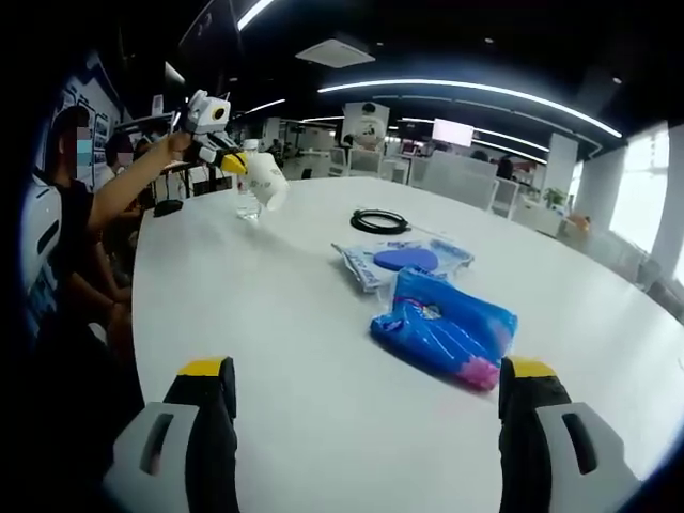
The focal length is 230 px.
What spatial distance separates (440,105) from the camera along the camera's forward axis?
434.3 centimetres

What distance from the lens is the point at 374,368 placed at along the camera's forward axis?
0.599 feet

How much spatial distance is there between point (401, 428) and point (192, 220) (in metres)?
0.579

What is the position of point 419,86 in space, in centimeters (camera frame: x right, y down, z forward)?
(126.4, -388.6, 382.0)

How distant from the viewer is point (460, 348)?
174 millimetres

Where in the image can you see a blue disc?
(404,260)

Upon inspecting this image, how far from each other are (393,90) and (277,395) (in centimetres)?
594.9

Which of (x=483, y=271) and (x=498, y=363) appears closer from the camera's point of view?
(x=498, y=363)

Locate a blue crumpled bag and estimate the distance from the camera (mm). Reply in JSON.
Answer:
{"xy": [444, 337], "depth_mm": 185}

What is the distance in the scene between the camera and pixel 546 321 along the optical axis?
25.2 cm

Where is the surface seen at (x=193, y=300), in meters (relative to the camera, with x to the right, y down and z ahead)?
(-0.203, 0.048, 0.214)

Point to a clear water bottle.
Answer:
(247, 201)

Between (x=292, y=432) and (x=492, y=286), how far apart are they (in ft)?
1.125

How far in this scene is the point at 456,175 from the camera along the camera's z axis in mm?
1303

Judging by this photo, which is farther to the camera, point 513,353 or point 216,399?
point 513,353

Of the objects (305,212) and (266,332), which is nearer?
(266,332)

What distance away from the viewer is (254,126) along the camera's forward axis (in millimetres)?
4549

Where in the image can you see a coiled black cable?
[378,221]

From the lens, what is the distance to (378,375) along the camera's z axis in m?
0.176

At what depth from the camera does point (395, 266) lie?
316 mm

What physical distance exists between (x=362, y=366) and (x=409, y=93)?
5937mm
